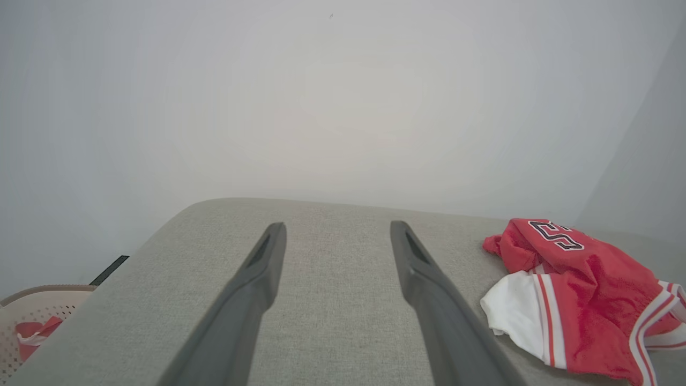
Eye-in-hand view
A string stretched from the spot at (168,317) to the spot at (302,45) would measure 20 inches.
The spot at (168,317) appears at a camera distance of 11 inches.
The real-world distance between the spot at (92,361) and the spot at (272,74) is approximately 21 inches.
